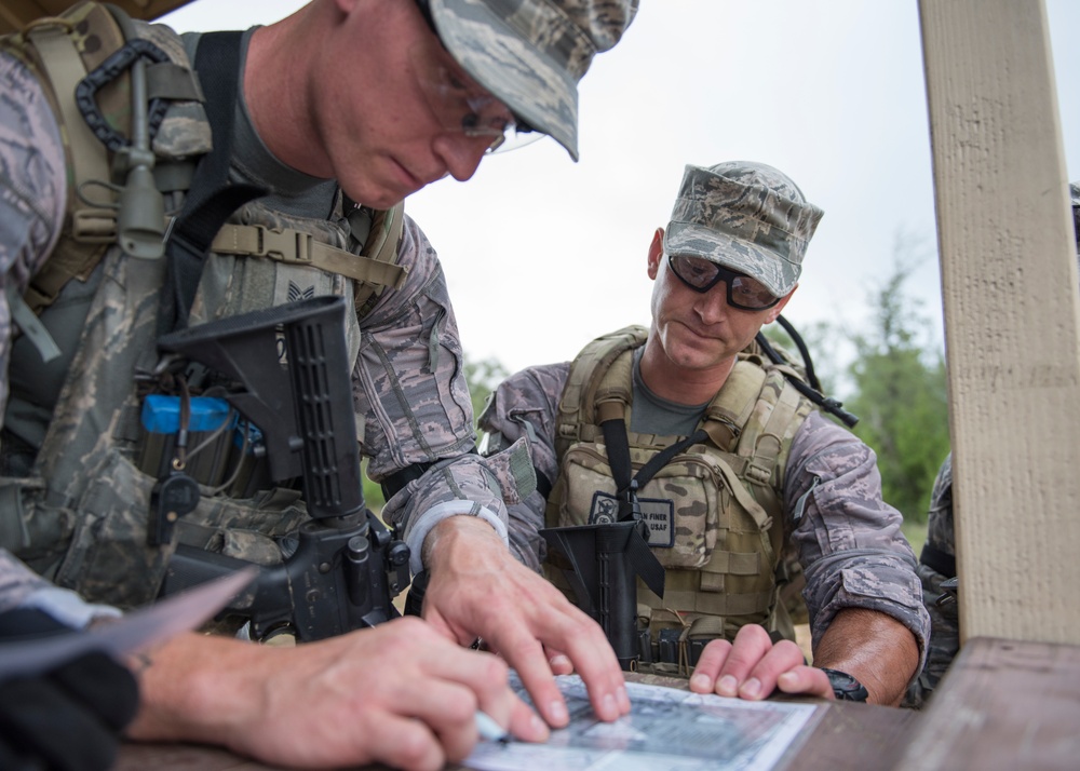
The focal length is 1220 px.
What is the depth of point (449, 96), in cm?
103.0
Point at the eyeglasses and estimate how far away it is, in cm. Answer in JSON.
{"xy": [464, 100], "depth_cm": 103.3}
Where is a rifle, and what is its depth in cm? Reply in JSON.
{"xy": [297, 445], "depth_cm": 106.1}
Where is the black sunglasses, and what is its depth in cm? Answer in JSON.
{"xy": [718, 273], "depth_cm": 165.9}
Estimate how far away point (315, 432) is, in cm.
105.5
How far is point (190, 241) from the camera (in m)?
1.051
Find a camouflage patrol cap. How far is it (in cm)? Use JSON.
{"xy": [744, 221], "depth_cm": 168.1}
